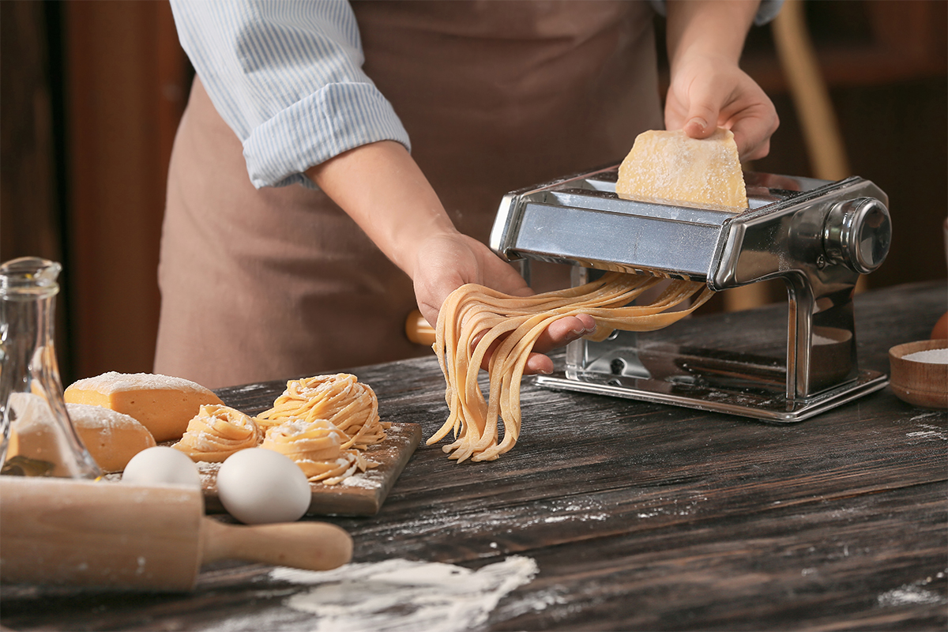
the white egg at (262,487) z distance from camera ... 0.866 m
width across the white egg at (262,487) ... 0.042 m
the pasta machine roller length estimate ... 0.243 m
the white egg at (262,487) → the pasta machine roller at (720,260) length ... 0.326 m
